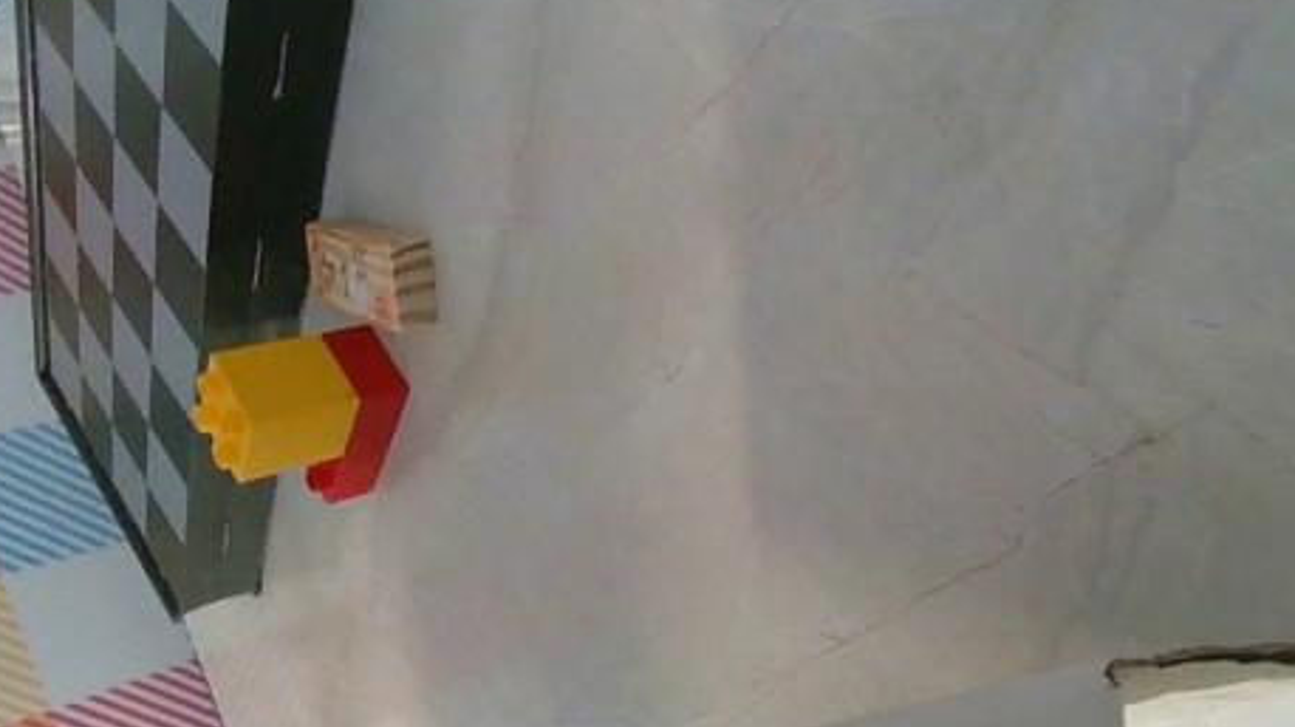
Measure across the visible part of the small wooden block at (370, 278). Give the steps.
Real size ≈ 3.1 cm
Opposite edges: (367, 319), (375, 228)
Size in pixels = sqrt((375 - 367)^2 + (319 - 228)^2) = 91 px
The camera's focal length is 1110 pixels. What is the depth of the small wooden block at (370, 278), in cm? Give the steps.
Depth = focal length * real size / size in pixels = 1110 * 3.1 / 91 = 37.8 cm
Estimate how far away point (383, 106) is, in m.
0.353
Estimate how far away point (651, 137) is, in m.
0.269
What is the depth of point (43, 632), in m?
0.679
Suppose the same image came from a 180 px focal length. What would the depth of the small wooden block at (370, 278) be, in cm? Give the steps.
Depth = focal length * real size / size in pixels = 180 * 3.1 / 91 = 6.1 cm
